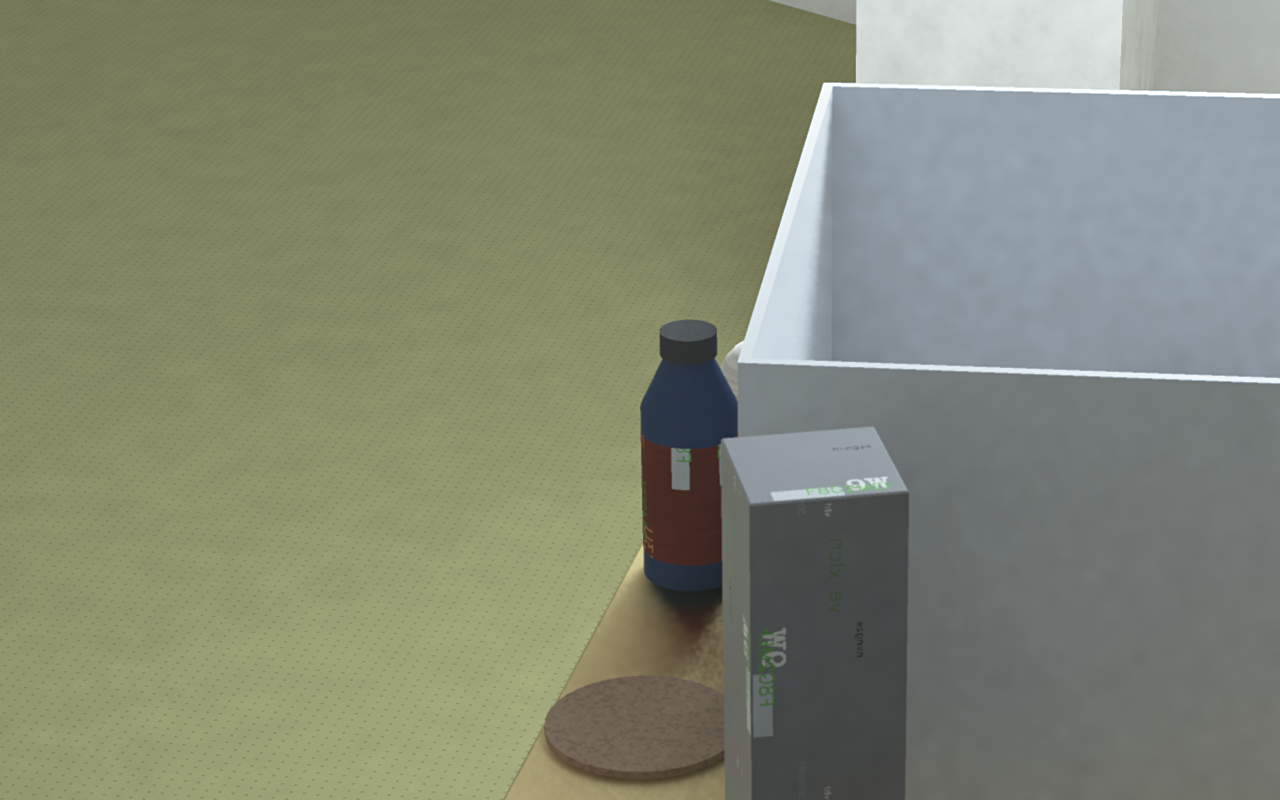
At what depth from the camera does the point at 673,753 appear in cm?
158.9

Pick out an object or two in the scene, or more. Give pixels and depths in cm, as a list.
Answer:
- coaster (638, 727): 161.3 cm

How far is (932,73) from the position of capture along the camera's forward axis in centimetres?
365.3

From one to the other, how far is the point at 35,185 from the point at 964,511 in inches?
133.81

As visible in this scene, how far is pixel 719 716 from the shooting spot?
162.1cm

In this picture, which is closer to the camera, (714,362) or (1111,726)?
(1111,726)

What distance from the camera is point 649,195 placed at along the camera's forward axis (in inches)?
182.02

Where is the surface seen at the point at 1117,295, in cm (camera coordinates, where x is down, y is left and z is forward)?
(-5.8, -26.6, 185.3)

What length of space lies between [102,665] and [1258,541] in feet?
6.831

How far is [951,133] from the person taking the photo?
1.829 metres

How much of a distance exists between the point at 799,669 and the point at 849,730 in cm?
3.7

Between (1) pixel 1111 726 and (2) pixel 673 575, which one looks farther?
(2) pixel 673 575

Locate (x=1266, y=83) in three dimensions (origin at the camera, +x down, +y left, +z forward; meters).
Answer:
(-0.452, -0.894, 4.754)

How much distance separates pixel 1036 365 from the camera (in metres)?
1.876

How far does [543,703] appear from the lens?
3.280m

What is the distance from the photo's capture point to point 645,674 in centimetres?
167.1

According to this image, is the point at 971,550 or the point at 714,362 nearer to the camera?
the point at 971,550

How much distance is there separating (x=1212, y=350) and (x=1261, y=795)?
1.310ft
